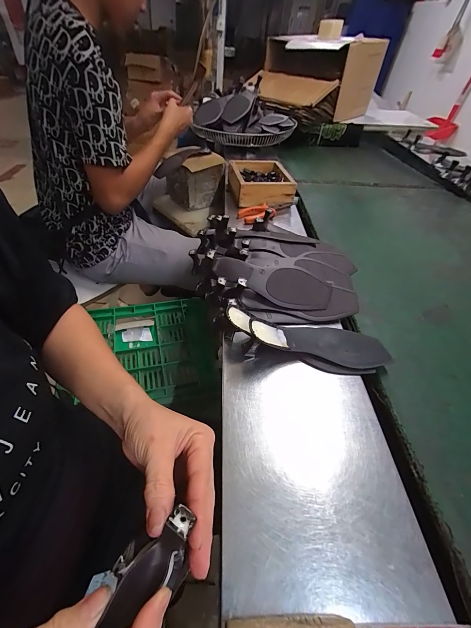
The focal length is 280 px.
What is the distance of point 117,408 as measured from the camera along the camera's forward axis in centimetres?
26.8

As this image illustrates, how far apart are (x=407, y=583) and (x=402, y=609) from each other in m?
0.021

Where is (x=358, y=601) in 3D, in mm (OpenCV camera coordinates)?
(104, 249, 235)

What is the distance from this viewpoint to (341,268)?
56.9 centimetres

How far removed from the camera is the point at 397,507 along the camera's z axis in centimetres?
29.3

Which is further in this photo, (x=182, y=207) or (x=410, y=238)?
(x=182, y=207)

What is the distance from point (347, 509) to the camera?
0.286 meters

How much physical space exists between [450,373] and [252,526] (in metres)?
0.384

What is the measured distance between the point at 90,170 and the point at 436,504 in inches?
32.56

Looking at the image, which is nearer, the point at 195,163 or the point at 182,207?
the point at 195,163

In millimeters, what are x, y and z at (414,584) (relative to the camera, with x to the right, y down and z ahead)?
(158, 243, 249)

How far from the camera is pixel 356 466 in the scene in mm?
320

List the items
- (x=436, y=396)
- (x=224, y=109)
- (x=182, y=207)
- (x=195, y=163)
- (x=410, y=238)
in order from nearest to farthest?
(x=436, y=396) → (x=410, y=238) → (x=195, y=163) → (x=182, y=207) → (x=224, y=109)

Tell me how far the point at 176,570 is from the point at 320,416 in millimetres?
234

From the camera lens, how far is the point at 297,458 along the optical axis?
0.317 metres

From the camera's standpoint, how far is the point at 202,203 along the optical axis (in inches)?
40.08

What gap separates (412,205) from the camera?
92.2 cm

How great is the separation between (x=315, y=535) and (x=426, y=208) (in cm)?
96.8

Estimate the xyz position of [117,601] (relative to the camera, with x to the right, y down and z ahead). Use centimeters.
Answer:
(-7.7, 18.6, 16.5)

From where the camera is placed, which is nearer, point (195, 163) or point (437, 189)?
point (195, 163)

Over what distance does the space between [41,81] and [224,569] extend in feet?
2.799

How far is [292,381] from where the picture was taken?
400 mm

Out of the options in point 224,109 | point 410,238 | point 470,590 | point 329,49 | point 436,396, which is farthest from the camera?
point 329,49
